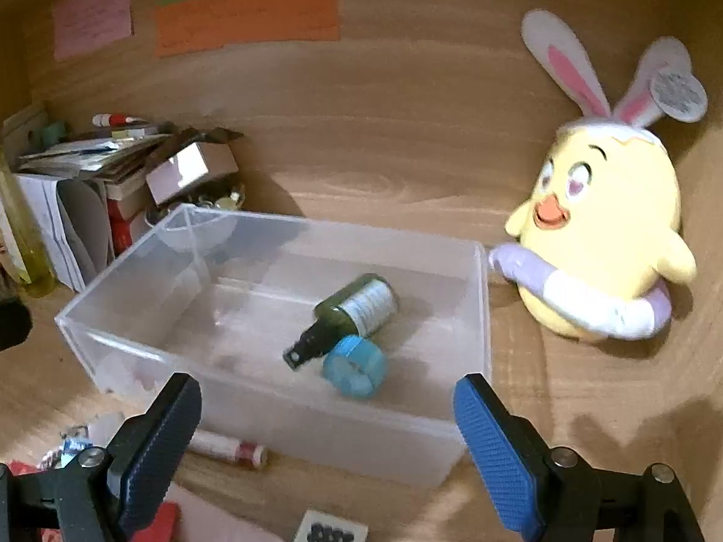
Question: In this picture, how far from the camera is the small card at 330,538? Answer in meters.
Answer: approximately 0.159m

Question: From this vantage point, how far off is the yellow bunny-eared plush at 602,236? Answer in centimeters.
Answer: approximately 20.6cm

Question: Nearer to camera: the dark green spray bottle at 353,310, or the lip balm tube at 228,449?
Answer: the lip balm tube

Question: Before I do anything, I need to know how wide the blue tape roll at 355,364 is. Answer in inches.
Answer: approximately 1.5in

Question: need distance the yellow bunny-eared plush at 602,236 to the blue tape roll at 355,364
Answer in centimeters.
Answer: approximately 18.9cm

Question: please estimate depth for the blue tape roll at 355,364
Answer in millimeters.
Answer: approximately 231mm

